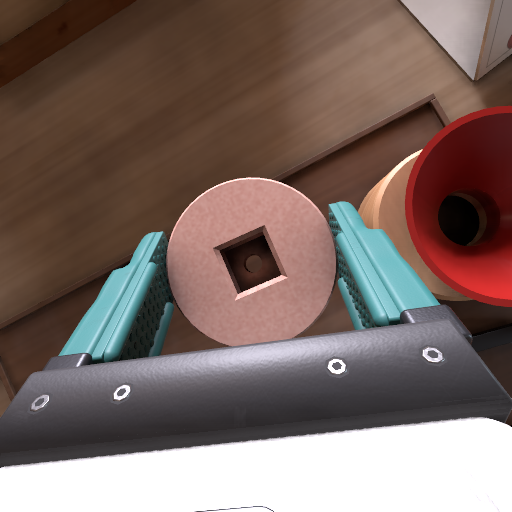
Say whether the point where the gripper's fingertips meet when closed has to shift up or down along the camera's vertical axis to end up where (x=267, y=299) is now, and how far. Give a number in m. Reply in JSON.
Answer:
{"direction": "down", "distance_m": 0.026}

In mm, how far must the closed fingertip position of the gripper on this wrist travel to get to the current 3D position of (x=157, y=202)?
197

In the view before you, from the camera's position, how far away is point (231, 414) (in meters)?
0.055

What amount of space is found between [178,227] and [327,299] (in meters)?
0.075

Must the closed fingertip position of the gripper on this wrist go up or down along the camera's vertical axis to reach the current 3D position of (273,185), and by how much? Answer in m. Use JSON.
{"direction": "up", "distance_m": 0.025}

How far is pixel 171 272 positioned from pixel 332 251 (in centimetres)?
7.3

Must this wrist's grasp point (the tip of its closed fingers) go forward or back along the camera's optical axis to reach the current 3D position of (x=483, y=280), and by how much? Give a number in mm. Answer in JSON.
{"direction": "forward", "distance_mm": 27}

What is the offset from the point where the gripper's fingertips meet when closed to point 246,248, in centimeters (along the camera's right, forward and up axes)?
(-0.2, 0.0, -0.3)

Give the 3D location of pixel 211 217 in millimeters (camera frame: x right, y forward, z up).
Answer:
(-20, 141, 18)

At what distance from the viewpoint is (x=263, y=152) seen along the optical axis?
310 millimetres

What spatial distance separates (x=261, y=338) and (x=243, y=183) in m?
0.070

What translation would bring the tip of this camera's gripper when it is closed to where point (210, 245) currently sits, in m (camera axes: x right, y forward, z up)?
(-0.018, -0.012, -0.002)

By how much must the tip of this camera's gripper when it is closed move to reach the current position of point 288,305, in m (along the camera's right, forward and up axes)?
(0.017, -0.017, -0.029)

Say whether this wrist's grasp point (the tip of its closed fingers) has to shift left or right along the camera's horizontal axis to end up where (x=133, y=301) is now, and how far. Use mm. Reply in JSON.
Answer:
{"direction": "left", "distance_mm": 39}

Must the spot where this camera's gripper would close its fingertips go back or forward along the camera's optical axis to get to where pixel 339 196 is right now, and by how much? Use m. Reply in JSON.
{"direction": "forward", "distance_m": 0.141}

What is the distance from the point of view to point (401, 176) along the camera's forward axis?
0.227 metres

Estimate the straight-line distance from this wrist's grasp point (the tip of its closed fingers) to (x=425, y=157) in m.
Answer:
0.113

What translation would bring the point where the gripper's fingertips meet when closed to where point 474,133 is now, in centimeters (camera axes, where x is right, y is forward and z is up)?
(13.1, 2.8, 6.5)

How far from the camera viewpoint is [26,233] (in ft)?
1.077

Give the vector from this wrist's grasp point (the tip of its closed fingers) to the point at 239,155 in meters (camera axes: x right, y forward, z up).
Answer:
(-0.014, 0.159, 0.095)
